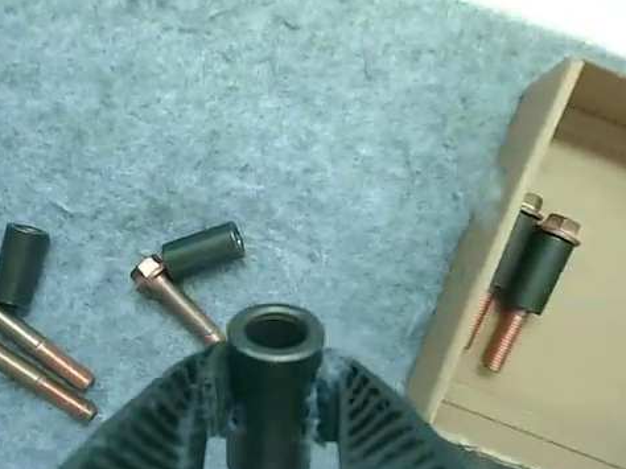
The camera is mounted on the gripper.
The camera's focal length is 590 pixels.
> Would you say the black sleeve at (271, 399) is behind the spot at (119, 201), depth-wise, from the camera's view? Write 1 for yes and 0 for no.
0
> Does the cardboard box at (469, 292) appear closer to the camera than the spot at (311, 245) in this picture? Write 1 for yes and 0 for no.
1
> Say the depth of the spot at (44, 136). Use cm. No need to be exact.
~28cm
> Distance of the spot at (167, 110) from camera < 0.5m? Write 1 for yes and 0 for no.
1
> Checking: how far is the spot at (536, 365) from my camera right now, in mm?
~277mm
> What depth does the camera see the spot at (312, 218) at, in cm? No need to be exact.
~28cm
